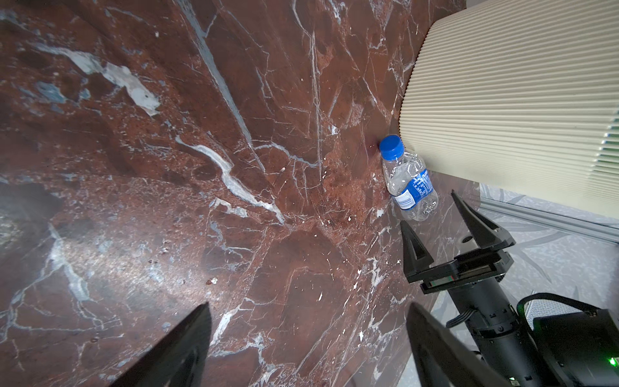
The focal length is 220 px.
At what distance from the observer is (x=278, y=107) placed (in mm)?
205

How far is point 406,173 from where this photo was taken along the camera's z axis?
1.068ft

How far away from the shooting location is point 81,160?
0.132 m

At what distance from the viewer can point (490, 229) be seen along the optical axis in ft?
0.829

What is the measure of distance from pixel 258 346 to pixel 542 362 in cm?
31.2

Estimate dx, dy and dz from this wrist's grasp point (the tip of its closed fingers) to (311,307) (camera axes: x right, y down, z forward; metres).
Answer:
(0.005, 0.101, 0.213)

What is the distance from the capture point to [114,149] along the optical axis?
0.140 metres

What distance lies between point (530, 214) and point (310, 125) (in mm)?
909

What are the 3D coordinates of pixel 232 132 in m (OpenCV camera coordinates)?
(-0.064, -0.048, 0.183)

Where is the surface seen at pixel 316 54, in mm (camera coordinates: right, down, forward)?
(8, -129, 217)

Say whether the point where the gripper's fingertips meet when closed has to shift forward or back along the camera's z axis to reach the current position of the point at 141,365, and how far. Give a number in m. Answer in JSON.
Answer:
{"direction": "back", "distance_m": 0.031}

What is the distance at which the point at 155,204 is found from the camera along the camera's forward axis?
0.528 feet

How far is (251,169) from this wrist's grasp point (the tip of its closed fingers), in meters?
0.139

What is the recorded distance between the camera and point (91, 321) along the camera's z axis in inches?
6.03

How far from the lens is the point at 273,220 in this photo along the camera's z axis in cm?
23.1

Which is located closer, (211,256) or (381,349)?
(211,256)

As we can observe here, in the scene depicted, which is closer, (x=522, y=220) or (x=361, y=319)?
(x=361, y=319)

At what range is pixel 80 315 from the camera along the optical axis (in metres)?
0.148

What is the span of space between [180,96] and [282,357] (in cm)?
30.9

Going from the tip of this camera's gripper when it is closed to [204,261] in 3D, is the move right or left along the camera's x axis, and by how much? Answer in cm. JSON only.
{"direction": "left", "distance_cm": 9.2}

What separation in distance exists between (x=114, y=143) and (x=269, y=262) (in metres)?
0.166

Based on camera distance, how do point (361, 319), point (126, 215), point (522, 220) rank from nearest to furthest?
point (126, 215)
point (361, 319)
point (522, 220)

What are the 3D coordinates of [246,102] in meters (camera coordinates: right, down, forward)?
(-0.053, -0.072, 0.185)

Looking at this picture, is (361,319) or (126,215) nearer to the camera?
(126,215)

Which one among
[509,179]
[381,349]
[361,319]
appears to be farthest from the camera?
[381,349]

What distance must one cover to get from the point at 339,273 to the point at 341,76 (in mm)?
253

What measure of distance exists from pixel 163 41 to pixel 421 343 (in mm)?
210
